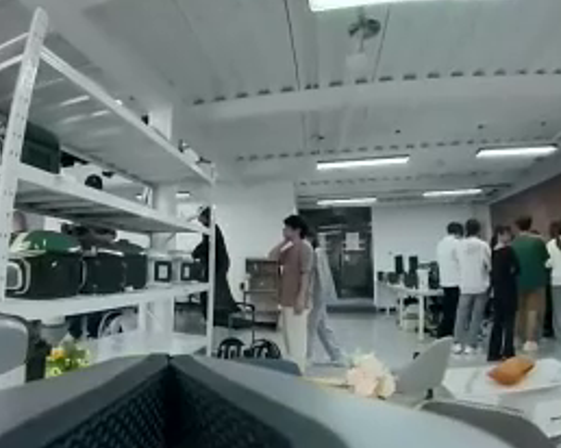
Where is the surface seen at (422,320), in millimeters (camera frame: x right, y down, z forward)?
(2224, 1466, 5161)

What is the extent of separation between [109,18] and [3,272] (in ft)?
7.120

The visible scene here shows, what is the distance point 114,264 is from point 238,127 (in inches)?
125.80

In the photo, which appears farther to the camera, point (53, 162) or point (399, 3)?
point (399, 3)

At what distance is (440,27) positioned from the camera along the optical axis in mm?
2436

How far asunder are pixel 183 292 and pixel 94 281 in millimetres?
832

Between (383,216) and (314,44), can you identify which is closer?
(314,44)

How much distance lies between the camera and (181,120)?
11.324 feet

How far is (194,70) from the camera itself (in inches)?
110.84

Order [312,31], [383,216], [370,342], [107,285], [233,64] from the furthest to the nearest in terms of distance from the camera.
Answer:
[383,216], [370,342], [233,64], [312,31], [107,285]

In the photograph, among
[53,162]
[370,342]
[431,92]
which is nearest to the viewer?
[53,162]

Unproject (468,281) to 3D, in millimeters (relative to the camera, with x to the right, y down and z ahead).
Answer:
(2398, 728, 4202)

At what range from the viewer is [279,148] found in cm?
510.8

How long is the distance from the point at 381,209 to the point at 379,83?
3.782 m

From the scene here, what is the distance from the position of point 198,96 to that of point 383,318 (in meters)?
5.709

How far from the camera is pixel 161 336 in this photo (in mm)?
2429

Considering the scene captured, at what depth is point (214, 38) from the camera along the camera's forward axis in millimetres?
2393

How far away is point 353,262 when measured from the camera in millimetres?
7030

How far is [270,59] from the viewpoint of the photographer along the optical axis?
2.782 metres

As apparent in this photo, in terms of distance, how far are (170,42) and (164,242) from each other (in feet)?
5.655

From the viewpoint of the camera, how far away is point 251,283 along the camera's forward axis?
624.6 centimetres

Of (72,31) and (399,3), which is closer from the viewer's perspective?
(72,31)

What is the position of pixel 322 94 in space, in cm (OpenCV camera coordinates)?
(47.5, -129.6, 331.3)
